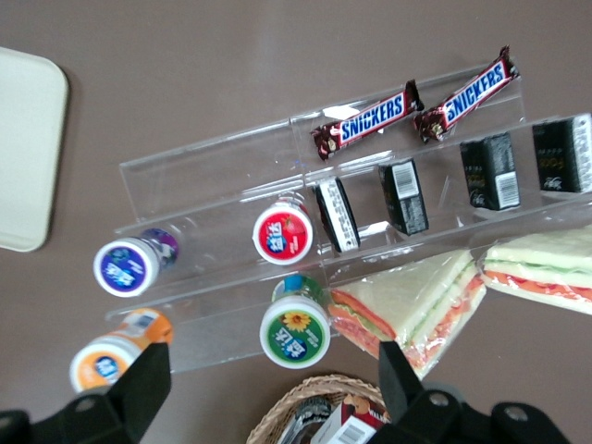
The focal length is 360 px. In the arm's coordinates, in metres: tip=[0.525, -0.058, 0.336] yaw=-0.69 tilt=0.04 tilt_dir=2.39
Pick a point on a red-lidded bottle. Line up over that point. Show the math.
Red-lidded bottle: pixel (283, 235)
Going straight down, the gripper lands at: (297, 256)
Error right in the picture ≈ -0.012 m
Error up in the picture ≈ 0.020 m
Picture right, in the arm's axes = (cos(yaw), sin(yaw)) = (cos(-0.69), sin(-0.69)) = (0.771, -0.637)
Picture up, in the arm's axes = (-sin(yaw), cos(yaw)) = (0.637, 0.771)
Move = error right × picture right + error up × picture up = -0.012 × (0.771, -0.637) + 0.020 × (0.637, 0.771) = (0.003, 0.023) m
Target = tip + move = (0.525, -0.058) + (0.003, 0.023) = (0.528, -0.035) m
Distance to move = √(0.003² + 0.023²) = 0.023 m
Lined up already (within 0.02 m)? 0.023 ≥ 0.02, so no
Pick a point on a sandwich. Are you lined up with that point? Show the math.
Sandwich: pixel (407, 305)
Going straight down, the gripper lands at: (297, 256)
Error right in the picture ≈ 0.086 m
Error up in the picture ≈ -0.026 m
Picture right, in the arm's axes = (cos(yaw), sin(yaw)) = (cos(-0.69), sin(-0.69)) = (0.771, -0.637)
Picture up, in the arm's axes = (-sin(yaw), cos(yaw)) = (0.637, 0.771)
Move = error right × picture right + error up × picture up = 0.086 × (0.771, -0.637) + (-0.026) × (0.637, 0.771) = (0.050, -0.075) m
Target = tip + move = (0.525, -0.058) + (0.050, -0.075) = (0.575, -0.133) m
Distance to move = √(0.050² + (-0.075)²) = 0.090 m
Lined up (within 0.02 m)? 0.090 ≥ 0.02, so no
